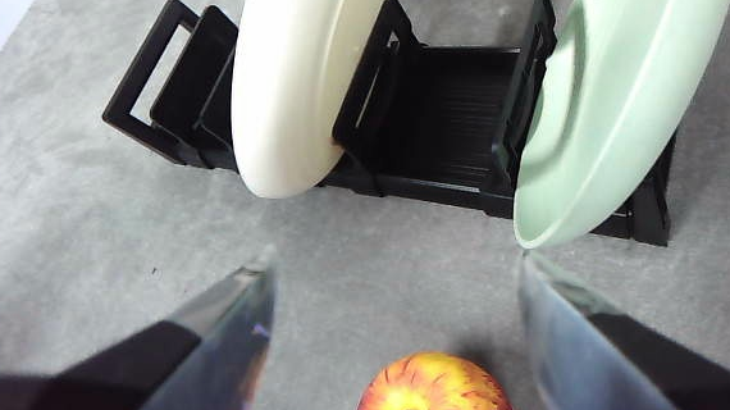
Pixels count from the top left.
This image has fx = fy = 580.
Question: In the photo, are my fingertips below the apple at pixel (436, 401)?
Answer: no

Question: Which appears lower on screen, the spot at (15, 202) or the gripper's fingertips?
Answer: the gripper's fingertips

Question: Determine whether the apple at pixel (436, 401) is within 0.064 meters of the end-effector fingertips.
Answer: no

